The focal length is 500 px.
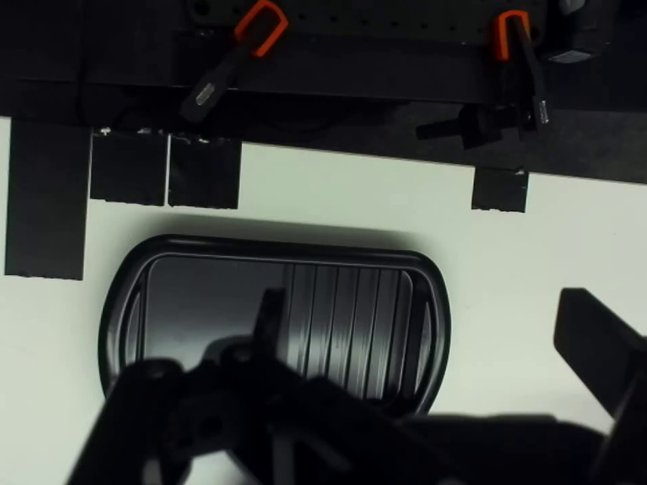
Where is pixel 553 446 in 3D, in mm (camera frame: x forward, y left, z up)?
(89, -41, -37)

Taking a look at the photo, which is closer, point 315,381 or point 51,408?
point 315,381

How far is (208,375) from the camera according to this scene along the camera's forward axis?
0.376 ft

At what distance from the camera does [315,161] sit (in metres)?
0.39

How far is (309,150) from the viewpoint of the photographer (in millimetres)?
383

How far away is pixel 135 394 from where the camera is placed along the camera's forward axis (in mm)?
100

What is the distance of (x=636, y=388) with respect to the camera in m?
0.10

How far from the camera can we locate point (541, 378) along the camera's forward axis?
452mm

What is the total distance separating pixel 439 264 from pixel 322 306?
106 millimetres

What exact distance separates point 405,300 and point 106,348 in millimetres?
229

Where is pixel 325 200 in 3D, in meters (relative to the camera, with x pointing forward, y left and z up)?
(0.390, -0.002, 0.033)

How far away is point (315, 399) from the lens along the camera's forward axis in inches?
3.65

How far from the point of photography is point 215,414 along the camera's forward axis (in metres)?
0.11

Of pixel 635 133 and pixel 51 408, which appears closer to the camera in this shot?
pixel 51 408

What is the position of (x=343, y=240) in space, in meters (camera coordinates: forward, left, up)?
(0.398, -0.016, 0.001)

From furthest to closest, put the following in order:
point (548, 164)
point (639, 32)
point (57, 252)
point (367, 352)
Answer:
point (548, 164), point (639, 32), point (367, 352), point (57, 252)

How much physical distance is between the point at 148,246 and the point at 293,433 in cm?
27.7

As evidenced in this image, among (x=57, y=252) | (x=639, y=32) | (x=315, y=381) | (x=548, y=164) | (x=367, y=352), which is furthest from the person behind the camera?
(x=548, y=164)

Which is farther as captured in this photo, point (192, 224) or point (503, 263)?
point (503, 263)

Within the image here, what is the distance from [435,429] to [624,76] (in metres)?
0.52

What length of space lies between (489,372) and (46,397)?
1.179ft

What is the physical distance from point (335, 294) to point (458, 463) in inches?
12.62

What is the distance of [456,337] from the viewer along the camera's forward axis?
43.0 centimetres
